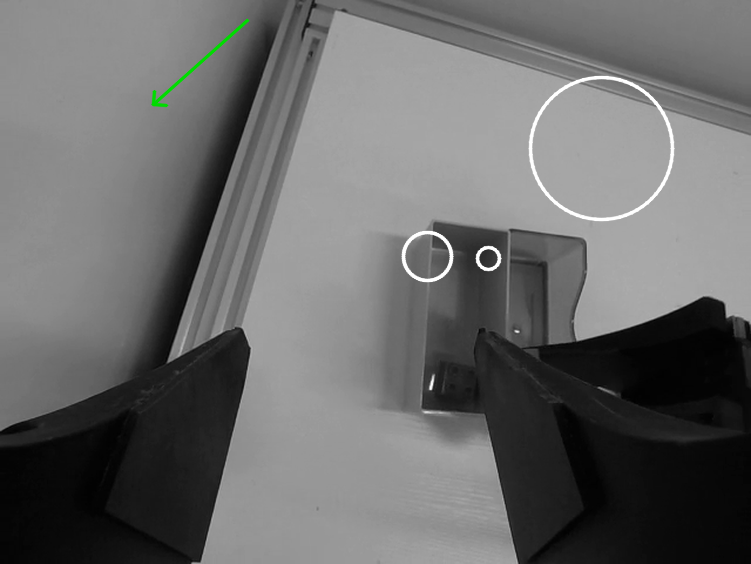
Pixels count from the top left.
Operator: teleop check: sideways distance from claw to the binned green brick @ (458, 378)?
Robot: right: 0.08 m
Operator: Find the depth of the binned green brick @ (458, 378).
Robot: 0.43 m
